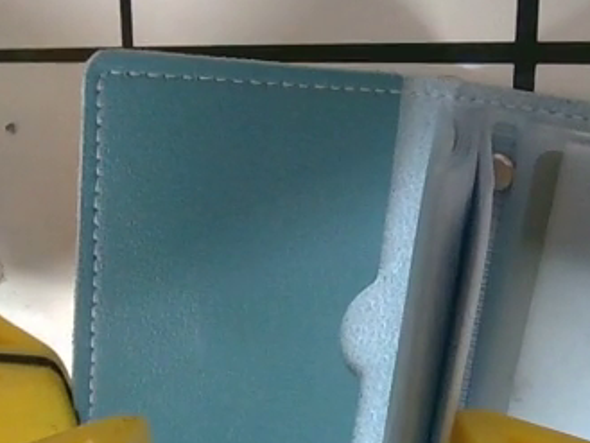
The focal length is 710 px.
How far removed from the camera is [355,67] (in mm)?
147

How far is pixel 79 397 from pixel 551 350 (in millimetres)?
93

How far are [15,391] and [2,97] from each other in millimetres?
112

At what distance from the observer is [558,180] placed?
127 mm

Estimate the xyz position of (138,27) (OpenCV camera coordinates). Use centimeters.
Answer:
(-3.9, -4.9, 17.5)

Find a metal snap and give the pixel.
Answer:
(499, 171)

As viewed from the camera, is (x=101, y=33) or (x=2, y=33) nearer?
(x=101, y=33)

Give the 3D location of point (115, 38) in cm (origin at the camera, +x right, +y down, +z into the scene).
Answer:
(-4.6, -4.7, 18.0)

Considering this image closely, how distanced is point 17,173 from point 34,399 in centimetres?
10.1

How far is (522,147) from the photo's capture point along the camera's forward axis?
0.128 meters

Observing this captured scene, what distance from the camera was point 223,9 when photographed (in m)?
0.161

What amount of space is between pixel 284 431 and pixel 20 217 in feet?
0.367

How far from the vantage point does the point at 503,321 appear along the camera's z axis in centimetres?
13.5

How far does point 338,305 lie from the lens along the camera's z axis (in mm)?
145

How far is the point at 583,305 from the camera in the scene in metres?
0.130

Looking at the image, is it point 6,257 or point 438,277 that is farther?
point 6,257

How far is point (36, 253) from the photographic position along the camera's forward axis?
0.215m
